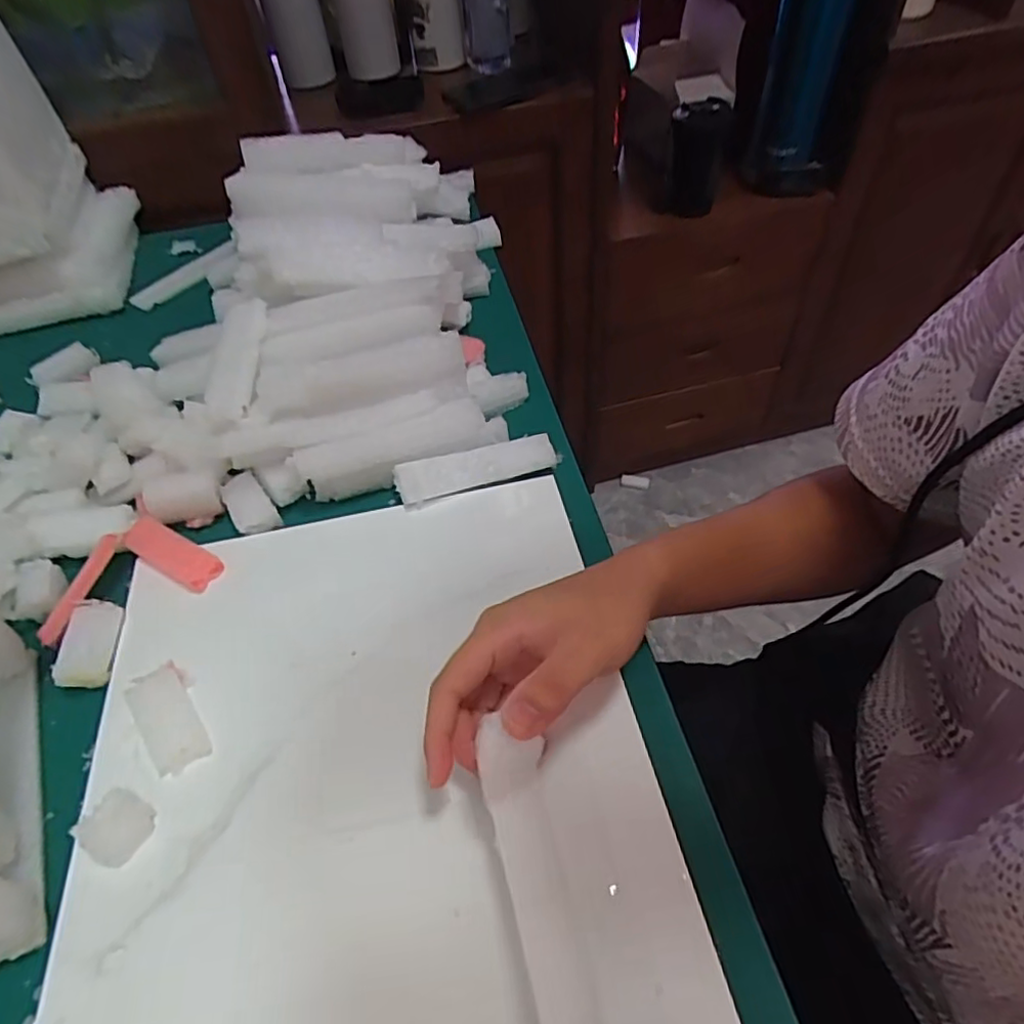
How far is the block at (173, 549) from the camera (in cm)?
43.9
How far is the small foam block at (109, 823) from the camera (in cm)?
32.2
